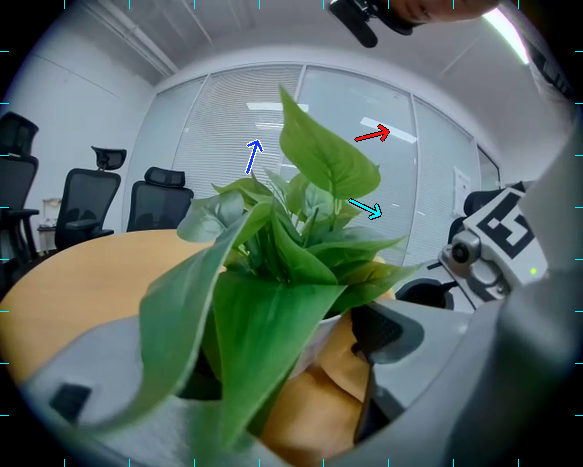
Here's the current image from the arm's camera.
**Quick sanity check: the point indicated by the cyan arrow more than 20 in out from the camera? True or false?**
true

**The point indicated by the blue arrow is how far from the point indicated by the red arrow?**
43.4 in

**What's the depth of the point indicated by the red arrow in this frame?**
35.2 in

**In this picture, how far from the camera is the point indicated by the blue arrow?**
38.5 in

